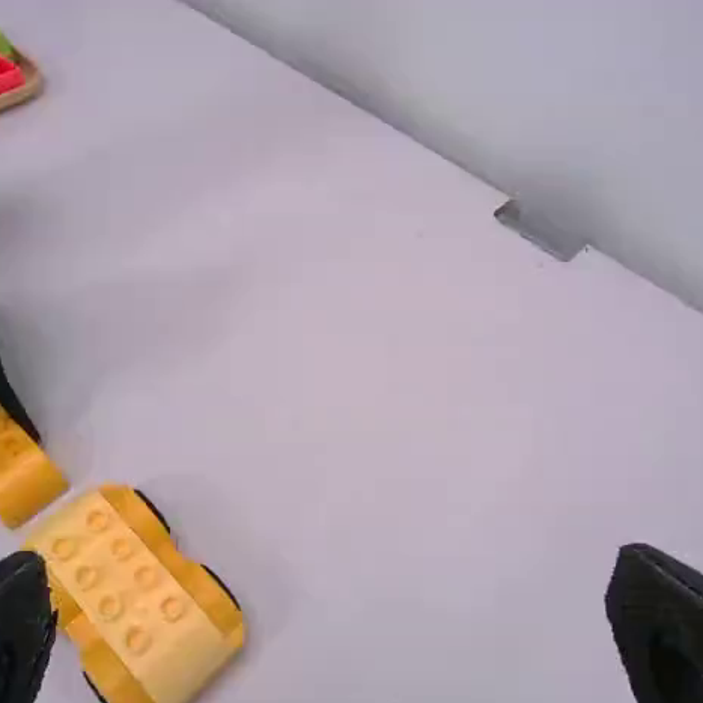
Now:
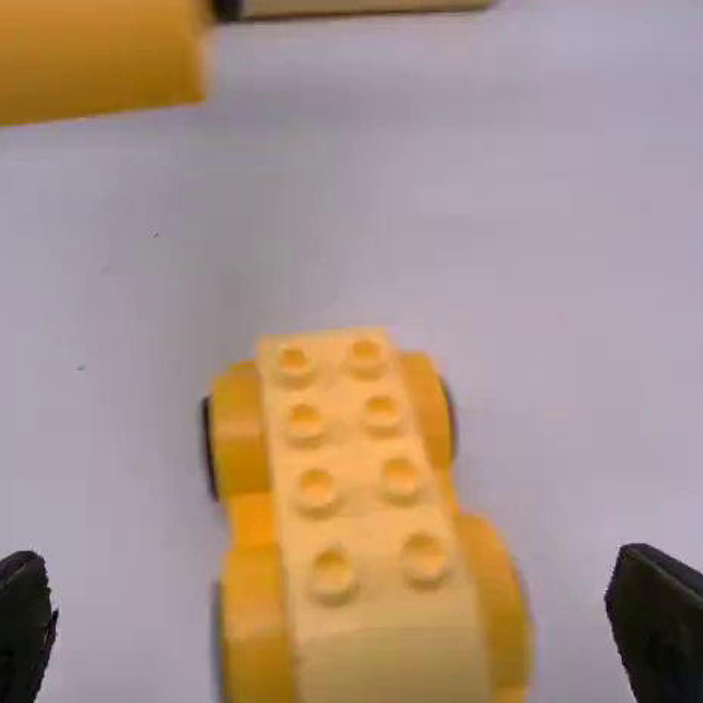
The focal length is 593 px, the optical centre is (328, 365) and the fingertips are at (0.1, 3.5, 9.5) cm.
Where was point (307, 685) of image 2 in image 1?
[148, 690]
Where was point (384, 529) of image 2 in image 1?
[149, 605]
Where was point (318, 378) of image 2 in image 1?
[79, 546]
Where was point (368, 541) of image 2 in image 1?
[144, 615]
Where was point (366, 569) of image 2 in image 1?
[150, 628]
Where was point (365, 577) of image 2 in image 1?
[151, 632]
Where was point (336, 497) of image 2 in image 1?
[120, 604]
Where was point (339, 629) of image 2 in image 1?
[150, 661]
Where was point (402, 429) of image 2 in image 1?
[135, 550]
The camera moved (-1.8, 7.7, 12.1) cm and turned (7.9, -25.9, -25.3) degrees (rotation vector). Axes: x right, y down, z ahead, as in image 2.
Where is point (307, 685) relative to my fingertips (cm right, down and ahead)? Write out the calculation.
Same point in image 1: (148, 690)
Lens distortion: small, but there's too little parallax to triangulate reliably
Depth ≈ 9.6 cm
Right of the camera = (x - centre x) * depth / focal length = (307 - 328) * 9.6 / 593 = -0.3 cm
Down from the camera = (y - centre y) * depth / focal length = (685 - 365) * 9.6 / 593 = 5.2 cm
Offset = (right, down, depth) - fingertips = (-0.3, 5.2, 9.6) - (0.1, 3.5, 9.5) = (-0.4, 1.7, 0.1) cm
Between the fingers? maybe
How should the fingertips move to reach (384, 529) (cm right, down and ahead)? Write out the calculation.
Same point in image 1: (149, 605)
Lens distortion: small
Corrected for the turn = (149, 605) rotated by (-7.9, 25.9, 25.3) degrees = (310, 641)
Disparity in y = 641 - 529 = 112 px
Pixels from centre = 641 - 365 = 276 px
Depth = (focal length * move down - pixels from centre * move ahead) / disparity = (593 * 7.7 - 276 * 12.1) / 112 = (4566.1 - 3339.6) / 112 = 1226.5 / 112 = 11.0 cm
Right of the camera = (x - centre x) * depth / focal length = (384 - 328) * 11.0 / 593 = 1.0 cm
Down from the camera = (y - centre y) * depth / focal length = (529 - 365) * 11.0 / 593 = 3.0 cm
Offset = (right, down, depth) - fingertips = (1.0, 3.0, 11.0) - (0.1, 3.5, 9.5) = (0.9, -0.5, 1.5) cm
Between the fingers? no
